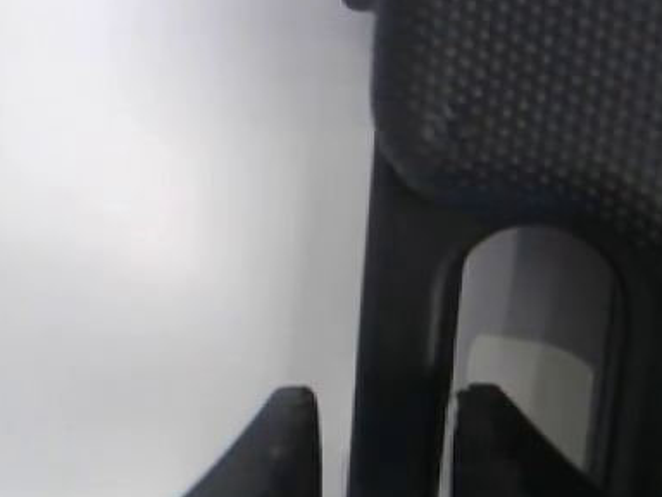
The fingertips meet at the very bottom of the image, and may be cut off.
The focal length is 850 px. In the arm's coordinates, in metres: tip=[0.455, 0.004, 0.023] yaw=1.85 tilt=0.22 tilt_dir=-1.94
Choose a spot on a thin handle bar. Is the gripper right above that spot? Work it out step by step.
Thin handle bar: at (397, 280)
Spot straight below the gripper: (394, 464)
Offset right in the image ≈ -0.001 m
Offset up in the image ≈ 0.027 m
Image right, in the arm's axes = (cos(yaw), sin(yaw)) = (cos(1.85), sin(1.85)) = (-0.276, 0.961)
Image up, in the arm's axes = (-sin(yaw), cos(yaw)) = (-0.961, -0.276)
Move = offset right * image right + offset up * image up = -0.001 * (-0.276, 0.961) + 0.027 * (-0.961, -0.276) = (-0.026, -0.008) m
Goal = tip + move = (0.455, 0.004) + (-0.026, -0.008) = (0.429, -0.004) m
Distance to move = sqrt((-0.026)^2 + (-0.008)^2) = 0.027 m
Lined up (within 0.02 m)? 0.027 >= 0.02, so no
